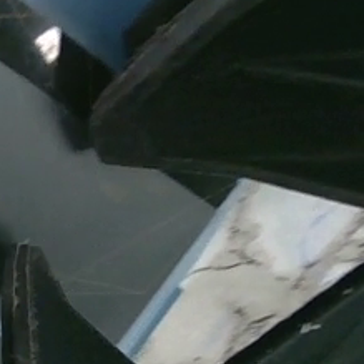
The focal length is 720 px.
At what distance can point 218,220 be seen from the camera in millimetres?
188

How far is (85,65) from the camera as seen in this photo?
158 mm

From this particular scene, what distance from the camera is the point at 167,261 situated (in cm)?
18.3

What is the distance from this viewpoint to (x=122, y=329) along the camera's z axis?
0.183 metres

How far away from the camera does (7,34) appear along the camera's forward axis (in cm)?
14.9

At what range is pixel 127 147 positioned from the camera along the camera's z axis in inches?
5.52

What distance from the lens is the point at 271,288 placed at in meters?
0.203

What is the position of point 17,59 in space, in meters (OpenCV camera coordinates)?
(-0.036, -0.027, 0.152)

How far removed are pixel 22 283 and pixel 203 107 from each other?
0.045 meters

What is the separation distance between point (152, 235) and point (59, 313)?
7.6 centimetres

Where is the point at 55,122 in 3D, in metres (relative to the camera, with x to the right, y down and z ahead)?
(-0.028, -0.013, 0.159)

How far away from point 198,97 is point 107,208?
0.050 m

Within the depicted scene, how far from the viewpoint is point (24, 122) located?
0.156m

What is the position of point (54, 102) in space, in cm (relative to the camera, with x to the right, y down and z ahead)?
(-2.9, -1.8, 15.7)

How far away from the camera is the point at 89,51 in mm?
158
